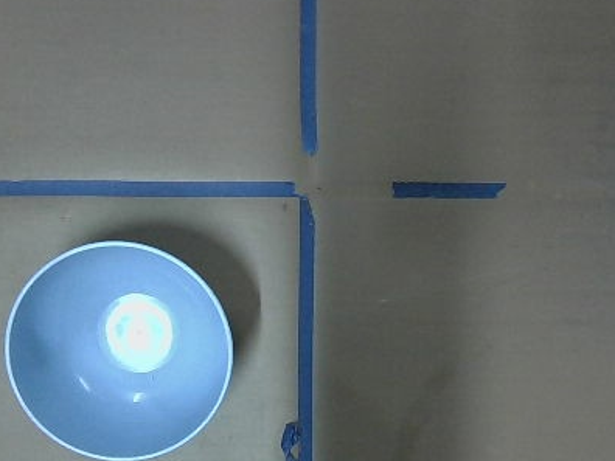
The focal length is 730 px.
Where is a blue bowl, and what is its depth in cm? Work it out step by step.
Pixel: (118, 336)
Endpoints: (5, 350), (232, 350)
Span in the image = 232 − 5 = 227 px
True span ≈ 13.3 cm
Depth = focal length × true span / span in the image = 730 × 13.3 / 227 = 42.8 cm
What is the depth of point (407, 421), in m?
0.489
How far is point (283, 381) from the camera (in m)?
0.482
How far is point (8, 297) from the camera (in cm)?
46.7
